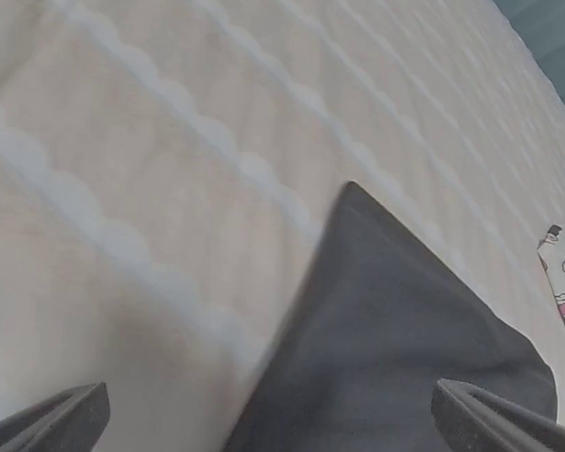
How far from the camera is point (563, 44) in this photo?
45.07 inches

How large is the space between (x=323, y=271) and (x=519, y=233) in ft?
1.073

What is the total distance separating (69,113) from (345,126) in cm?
17.5

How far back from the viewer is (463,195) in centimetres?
31.8

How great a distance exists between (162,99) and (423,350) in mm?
205

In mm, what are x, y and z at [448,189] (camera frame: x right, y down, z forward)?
(149, -32, 303)

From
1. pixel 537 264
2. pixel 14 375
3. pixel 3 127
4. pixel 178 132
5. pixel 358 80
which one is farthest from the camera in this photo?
pixel 537 264

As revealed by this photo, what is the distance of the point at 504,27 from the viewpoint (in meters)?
0.825

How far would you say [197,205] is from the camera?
0.163 m

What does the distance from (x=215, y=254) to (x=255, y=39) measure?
0.151m

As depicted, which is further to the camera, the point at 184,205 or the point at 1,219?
the point at 184,205

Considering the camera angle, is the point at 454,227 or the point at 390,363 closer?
the point at 390,363

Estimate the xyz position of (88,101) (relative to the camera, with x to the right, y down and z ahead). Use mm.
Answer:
(-89, -57, 145)

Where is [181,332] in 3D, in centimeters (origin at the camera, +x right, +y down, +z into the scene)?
(-4.1, 4.4, 14.1)

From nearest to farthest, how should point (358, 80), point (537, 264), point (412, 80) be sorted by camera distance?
1. point (358, 80)
2. point (412, 80)
3. point (537, 264)

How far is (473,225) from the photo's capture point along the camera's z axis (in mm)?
312

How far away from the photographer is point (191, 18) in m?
0.194

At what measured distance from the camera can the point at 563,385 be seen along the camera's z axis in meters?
0.362

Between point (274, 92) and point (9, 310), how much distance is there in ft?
0.600

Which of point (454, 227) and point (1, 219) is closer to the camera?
point (1, 219)

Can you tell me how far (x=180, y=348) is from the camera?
5.45 inches

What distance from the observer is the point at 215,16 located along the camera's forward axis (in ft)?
0.677

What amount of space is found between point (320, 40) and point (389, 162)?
11.1cm
